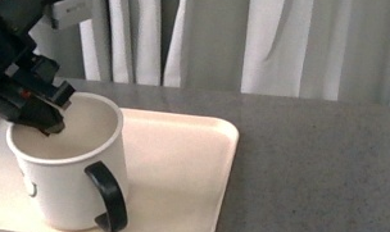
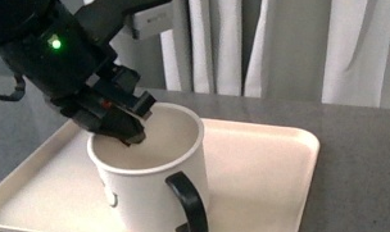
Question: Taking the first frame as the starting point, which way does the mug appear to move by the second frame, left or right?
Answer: Right.

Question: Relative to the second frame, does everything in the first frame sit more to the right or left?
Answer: Left.

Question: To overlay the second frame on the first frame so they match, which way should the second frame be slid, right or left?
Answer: Left.

